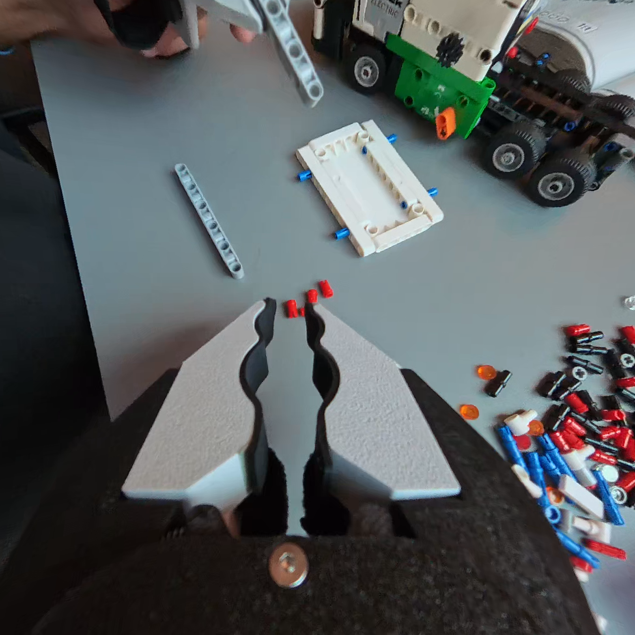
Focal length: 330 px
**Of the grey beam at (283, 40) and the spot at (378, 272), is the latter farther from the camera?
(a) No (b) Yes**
(b) Yes

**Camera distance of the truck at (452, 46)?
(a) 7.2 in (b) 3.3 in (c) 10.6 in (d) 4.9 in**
(a) 7.2 in

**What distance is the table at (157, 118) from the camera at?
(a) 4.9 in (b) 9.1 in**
(b) 9.1 in

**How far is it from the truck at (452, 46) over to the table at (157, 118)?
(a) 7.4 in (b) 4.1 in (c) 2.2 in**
(a) 7.4 in

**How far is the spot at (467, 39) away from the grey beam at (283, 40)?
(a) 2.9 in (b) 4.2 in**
(b) 4.2 in

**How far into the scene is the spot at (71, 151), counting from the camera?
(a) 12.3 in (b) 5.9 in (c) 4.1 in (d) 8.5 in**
(d) 8.5 in

